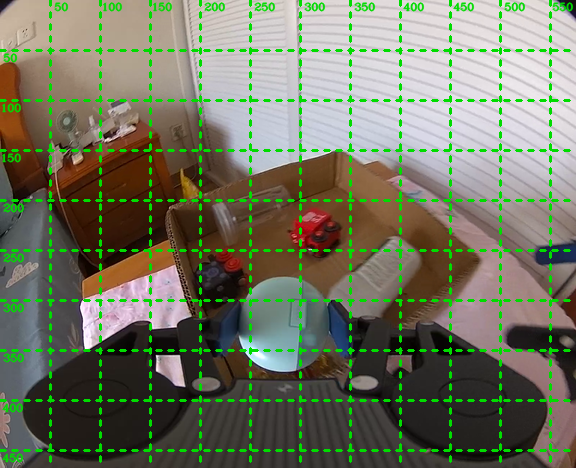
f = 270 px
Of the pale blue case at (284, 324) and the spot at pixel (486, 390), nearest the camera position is the spot at pixel (486, 390).
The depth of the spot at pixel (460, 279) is 19.4 centimeters.
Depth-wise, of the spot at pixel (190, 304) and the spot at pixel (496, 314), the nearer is the spot at pixel (190, 304).
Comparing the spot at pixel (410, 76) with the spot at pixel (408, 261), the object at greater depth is the spot at pixel (410, 76).
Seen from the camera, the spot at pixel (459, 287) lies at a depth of 20.2 centimeters.
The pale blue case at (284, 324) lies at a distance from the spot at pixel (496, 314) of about 28.6 centimeters.
